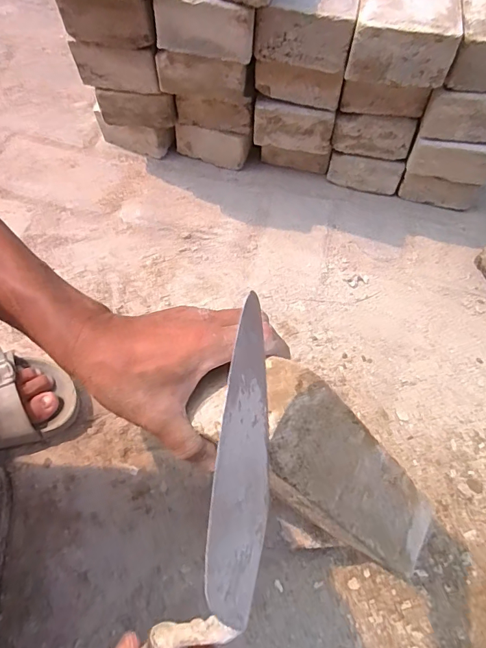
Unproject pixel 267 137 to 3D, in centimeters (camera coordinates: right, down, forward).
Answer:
(3.4, -25.5, 57.9)

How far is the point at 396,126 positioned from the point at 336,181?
12.3 centimetres

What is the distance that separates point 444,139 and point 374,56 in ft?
0.48

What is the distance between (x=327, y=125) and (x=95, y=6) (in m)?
0.29

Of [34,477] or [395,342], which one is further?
[395,342]

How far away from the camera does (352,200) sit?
634 mm

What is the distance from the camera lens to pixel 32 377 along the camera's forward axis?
0.52 metres

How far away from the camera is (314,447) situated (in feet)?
0.84

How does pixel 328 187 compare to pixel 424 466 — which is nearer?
pixel 424 466

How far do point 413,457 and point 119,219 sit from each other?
50.6cm

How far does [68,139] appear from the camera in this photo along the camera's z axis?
0.68 metres

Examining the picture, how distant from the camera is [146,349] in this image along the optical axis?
0.27m

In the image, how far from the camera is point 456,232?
618mm

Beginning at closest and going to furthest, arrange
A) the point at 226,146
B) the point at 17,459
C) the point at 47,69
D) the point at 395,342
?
1. the point at 17,459
2. the point at 395,342
3. the point at 226,146
4. the point at 47,69

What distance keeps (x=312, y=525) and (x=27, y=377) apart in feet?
1.18

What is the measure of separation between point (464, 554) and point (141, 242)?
1.808ft

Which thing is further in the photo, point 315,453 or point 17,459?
point 17,459

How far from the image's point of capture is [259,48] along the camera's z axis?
464 mm

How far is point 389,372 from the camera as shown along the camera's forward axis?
21.62 inches

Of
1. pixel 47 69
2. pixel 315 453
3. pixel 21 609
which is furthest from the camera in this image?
pixel 47 69

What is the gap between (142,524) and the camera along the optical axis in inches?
18.91

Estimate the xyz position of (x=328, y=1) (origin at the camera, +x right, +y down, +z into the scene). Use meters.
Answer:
(0.088, -0.330, 0.427)

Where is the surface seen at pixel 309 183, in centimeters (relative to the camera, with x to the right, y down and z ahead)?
(10.0, -21.4, 64.4)
